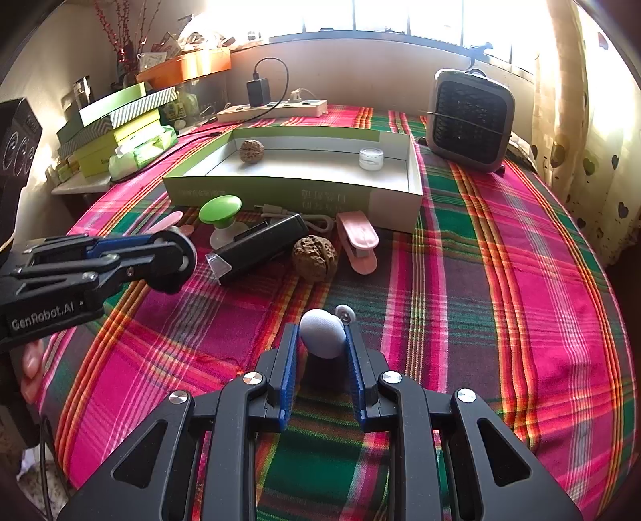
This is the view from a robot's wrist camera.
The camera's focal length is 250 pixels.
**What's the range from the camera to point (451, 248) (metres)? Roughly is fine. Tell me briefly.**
Approximately 0.17m.

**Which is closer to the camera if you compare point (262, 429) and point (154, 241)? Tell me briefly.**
The nearer one is point (262, 429).

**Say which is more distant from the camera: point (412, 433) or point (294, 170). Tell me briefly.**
Looks like point (294, 170).

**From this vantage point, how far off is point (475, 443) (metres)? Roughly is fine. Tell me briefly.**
Approximately 0.04m.

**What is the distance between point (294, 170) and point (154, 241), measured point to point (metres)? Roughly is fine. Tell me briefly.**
approx 0.17m

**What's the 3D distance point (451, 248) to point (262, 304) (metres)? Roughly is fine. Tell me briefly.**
roughly 0.14m

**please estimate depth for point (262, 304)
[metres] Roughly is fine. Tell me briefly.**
0.15m, roughly.

